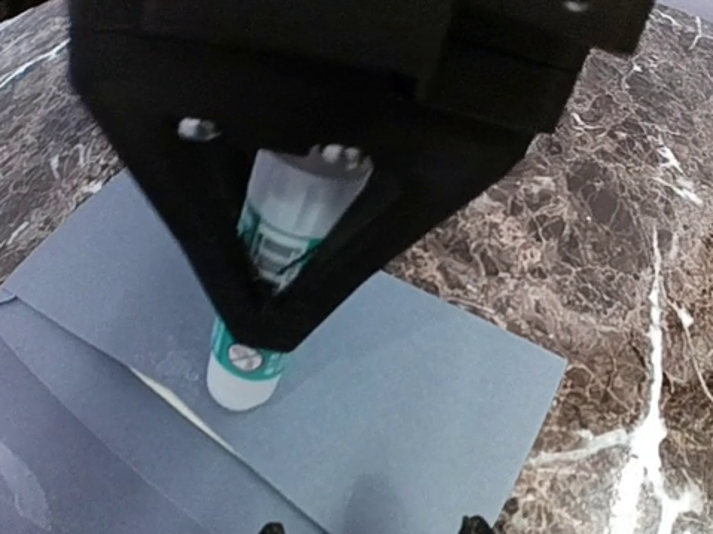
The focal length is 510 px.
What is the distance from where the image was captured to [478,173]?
0.07 m

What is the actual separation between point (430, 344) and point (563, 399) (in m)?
0.05

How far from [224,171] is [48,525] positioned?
0.447 feet

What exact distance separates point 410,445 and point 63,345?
135mm

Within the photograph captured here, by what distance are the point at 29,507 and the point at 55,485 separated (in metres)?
0.01

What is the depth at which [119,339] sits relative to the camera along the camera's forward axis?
0.18m

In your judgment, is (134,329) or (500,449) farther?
(134,329)

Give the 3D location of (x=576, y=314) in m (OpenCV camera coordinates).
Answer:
(0.083, 0.018, 0.179)

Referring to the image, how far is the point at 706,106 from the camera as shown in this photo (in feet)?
0.87

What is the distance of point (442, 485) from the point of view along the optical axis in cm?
14.3

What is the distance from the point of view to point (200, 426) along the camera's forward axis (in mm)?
156

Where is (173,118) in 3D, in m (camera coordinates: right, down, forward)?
(-0.026, -0.021, 0.067)

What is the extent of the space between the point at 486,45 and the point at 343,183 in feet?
0.14

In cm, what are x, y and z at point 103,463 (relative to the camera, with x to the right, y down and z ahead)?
(-8.4, 6.5, 14.7)

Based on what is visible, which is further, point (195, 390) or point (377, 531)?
point (195, 390)

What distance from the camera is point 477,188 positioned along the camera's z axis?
72 mm

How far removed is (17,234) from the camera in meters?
0.22

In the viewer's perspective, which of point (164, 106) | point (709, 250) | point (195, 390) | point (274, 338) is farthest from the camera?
point (709, 250)

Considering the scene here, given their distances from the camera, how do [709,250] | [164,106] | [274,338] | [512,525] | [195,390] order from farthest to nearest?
[709,250] > [195,390] > [512,525] > [274,338] > [164,106]

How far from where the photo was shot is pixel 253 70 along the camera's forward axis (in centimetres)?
5.8

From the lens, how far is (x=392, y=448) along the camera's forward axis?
15.1 cm

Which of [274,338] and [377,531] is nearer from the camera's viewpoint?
[274,338]
